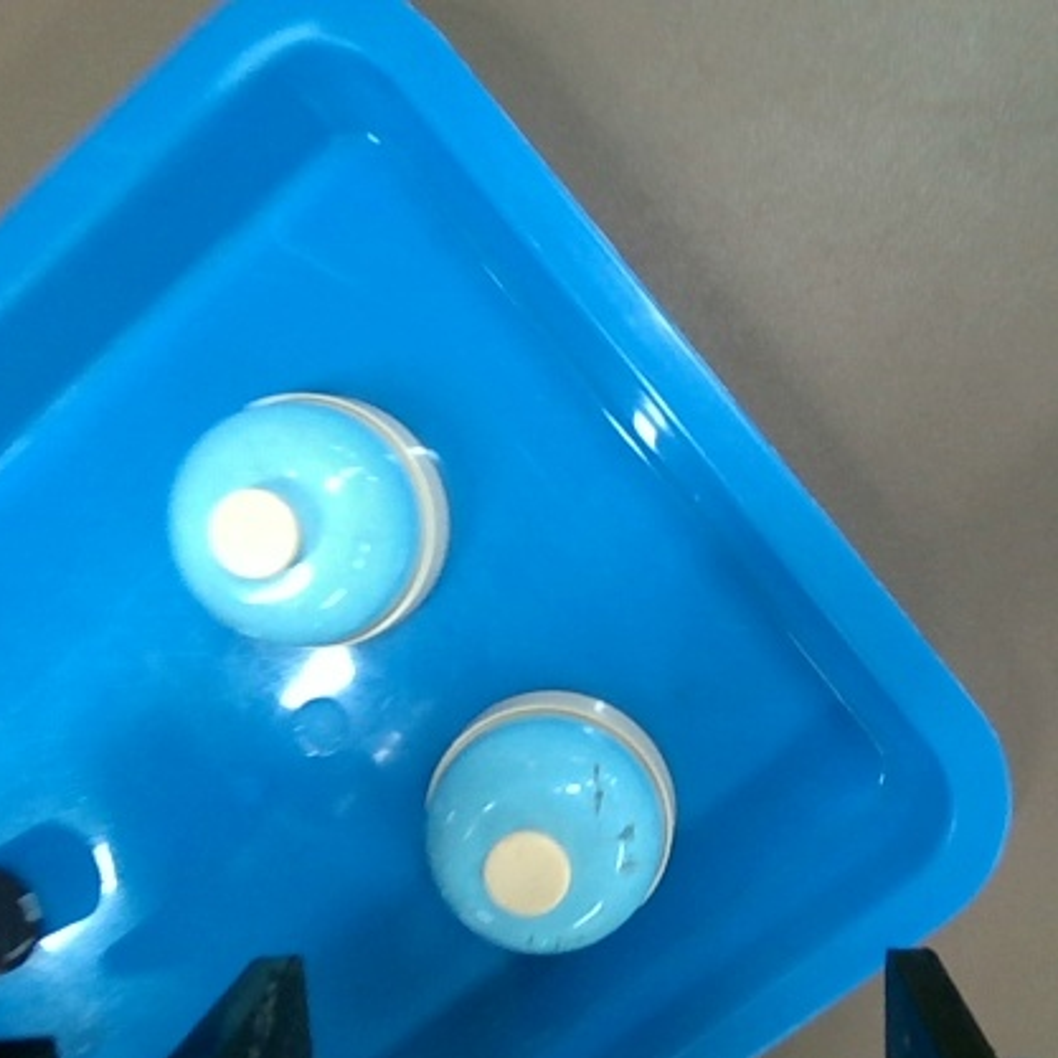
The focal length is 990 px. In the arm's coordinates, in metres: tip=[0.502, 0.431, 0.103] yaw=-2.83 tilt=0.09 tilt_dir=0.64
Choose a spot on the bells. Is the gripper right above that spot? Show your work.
Bells: pixel (551, 823)
Spot straight below the gripper: (636, 823)
Error right in the picture ≈ -0.019 m
Error up in the picture ≈ 0.003 m
Picture right, in the arm's axes = (cos(yaw), sin(yaw)) = (cos(-2.83), sin(-2.83)) = (-0.952, -0.307)
Picture up, in the arm's axes = (-sin(yaw), cos(yaw)) = (0.307, -0.952)
Move = error right × picture right + error up × picture up = -0.019 × (-0.952, -0.307) + 0.003 × (0.307, -0.952) = (0.019, 0.003) m
Goal = tip + move = (0.502, 0.431) + (0.019, 0.003) = (0.521, 0.434) m
Length of the move = √(0.019² + 0.003²) = 0.019 m
Lined up (within 0.02 m)? 0.019 < 0.02, so yes
